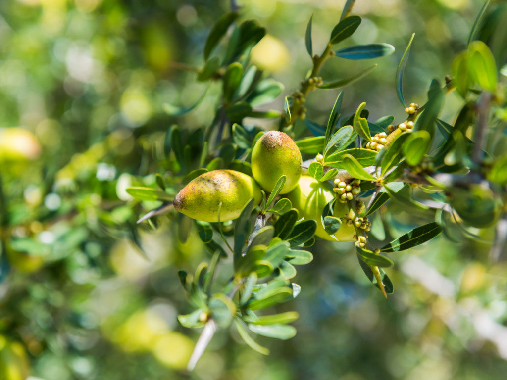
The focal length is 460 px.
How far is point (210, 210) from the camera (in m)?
0.16
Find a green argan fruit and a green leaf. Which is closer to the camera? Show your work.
Green argan fruit: pixel (217, 193), depth ≈ 16.2 cm
Green leaf: pixel (401, 71), depth ≈ 18.3 cm
Depths: 16.2 < 18.3
Closer to the camera: green argan fruit
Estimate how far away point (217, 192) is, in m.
0.16
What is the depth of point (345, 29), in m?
0.19
